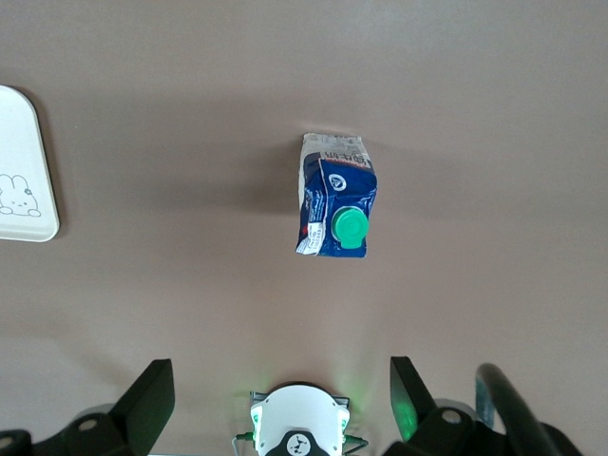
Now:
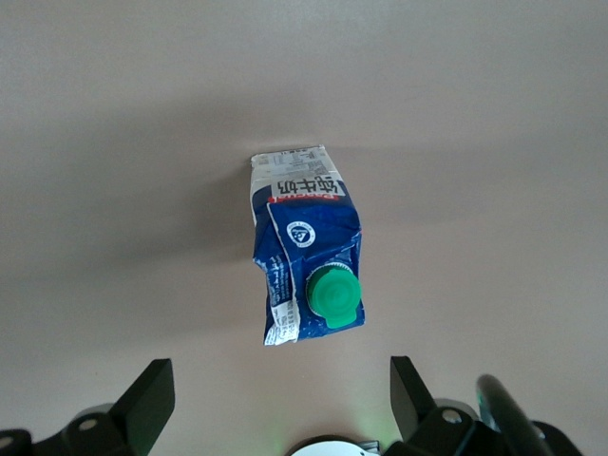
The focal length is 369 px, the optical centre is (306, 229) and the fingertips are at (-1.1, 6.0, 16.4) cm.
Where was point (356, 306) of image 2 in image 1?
[362, 238]
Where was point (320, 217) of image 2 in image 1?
[351, 175]
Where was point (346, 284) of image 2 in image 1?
[359, 221]
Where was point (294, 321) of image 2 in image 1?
[320, 237]
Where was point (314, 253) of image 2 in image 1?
[343, 195]
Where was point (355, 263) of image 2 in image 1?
[368, 211]
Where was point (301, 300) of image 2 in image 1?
[328, 225]
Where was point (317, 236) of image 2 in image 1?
[347, 186]
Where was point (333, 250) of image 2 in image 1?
[356, 196]
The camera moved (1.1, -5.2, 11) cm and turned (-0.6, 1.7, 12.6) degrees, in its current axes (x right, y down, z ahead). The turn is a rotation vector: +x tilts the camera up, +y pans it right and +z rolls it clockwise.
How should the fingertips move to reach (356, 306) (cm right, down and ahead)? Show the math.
Same point in image 1: (362, 238)
Lens distortion: small
Corrected for the turn = (362, 238) rotated by (0.6, -1.7, -12.6) degrees = (351, 223)
Parallax in y = 223 - 306 = -83 px
Pixels from centre = 223 - 229 = -6 px
Depth = (focal length * move down - pixels from centre * move ahead) / parallax = (369 * (-5.2) - (-6) * 11) / (-83) = (-1918.8 - (-66)) / (-83) = -1852.8 / (-83) = 22.3 cm
Right of the camera = (x - centre x) * depth / focal length = (356 - 306) * 22.3 / 369 = 3.0 cm
Down from the camera = (y - centre y) * depth / focal length = (306 - 229) * 22.3 / 369 = 4.7 cm
Offset = (right, down, depth) - fingertips = (3.0, 4.7, 22.3) - (-1.1, 6.0, 16.4) = (4.1, -1.3, 5.9) cm
Between the fingers? no
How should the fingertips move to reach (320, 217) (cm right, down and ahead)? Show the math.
Same point in image 1: (351, 175)
Lens distortion: small
Corrected for the turn = (351, 175) rotated by (0.6, -1.7, -12.6) degrees = (327, 164)
Parallax in y = 164 - 217 = -53 px
Pixels from centre = 164 - 229 = -65 px
Depth = (focal length * move down - pixels from centre * move ahead) / parallax = (369 * (-5.2) - (-65) * 11) / (-53) = (-1918.8 - (-715)) / (-53) = -1203.8 / (-53) = 22.7 cm
Right of the camera = (x - centre x) * depth / focal length = (320 - 306) * 22.7 / 369 = 0.9 cm
Down from the camera = (y - centre y) * depth / focal length = (217 - 229) * 22.7 / 369 = -0.7 cm
Offset = (right, down, depth) - fingertips = (0.9, -0.7, 22.7) - (-1.1, 6.0, 16.4) = (2.0, -6.7, 6.3) cm
Between the fingers? no
